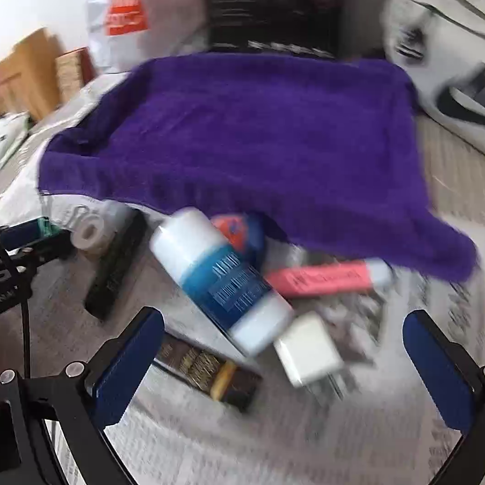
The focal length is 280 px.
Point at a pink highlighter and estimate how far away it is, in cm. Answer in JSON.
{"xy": [350, 276], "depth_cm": 15.9}
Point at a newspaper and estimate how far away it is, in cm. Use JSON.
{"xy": [365, 451], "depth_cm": 10.8}
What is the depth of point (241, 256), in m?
0.138
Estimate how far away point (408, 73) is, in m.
0.250
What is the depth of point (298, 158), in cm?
22.4
